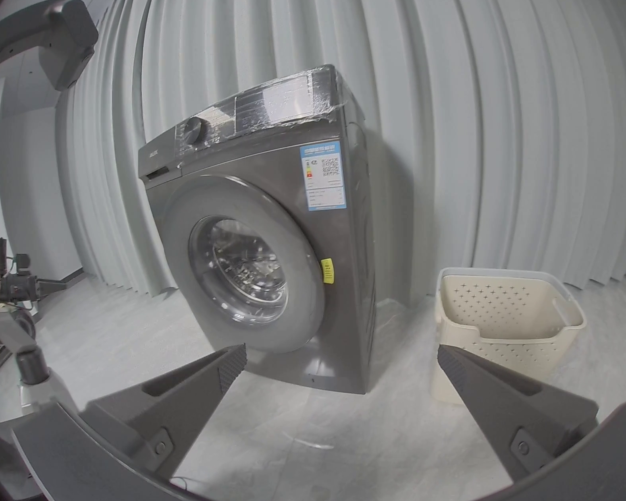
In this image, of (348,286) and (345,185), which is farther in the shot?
(348,286)

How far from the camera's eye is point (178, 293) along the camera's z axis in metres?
1.428

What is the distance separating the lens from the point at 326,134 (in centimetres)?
29.6

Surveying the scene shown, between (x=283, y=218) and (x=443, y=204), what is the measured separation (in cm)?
69.6

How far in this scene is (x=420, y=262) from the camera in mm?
817

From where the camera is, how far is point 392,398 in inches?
21.34

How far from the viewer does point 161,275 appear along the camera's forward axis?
137.3 centimetres

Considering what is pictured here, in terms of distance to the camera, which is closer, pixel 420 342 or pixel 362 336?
pixel 362 336

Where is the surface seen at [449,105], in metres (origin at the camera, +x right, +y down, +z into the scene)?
(0.498, -0.547, 0.561)

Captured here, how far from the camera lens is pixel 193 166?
1.330ft

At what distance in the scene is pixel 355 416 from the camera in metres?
0.517

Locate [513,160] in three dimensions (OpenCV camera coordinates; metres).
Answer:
(0.765, -0.348, 0.530)

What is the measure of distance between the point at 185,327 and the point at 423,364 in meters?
1.202

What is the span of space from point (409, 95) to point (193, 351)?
4.641ft

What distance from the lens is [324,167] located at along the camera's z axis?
320mm

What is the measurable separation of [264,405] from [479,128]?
126.2cm

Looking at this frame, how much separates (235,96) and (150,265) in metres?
1.439

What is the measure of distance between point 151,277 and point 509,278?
1.920m

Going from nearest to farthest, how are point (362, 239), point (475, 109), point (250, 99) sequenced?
point (250, 99) < point (362, 239) < point (475, 109)

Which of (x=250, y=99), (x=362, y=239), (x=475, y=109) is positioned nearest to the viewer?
(x=250, y=99)

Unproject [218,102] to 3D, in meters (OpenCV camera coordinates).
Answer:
(-0.194, -0.286, 0.335)

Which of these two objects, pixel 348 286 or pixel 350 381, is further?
pixel 350 381

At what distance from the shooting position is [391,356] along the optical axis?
0.695 metres
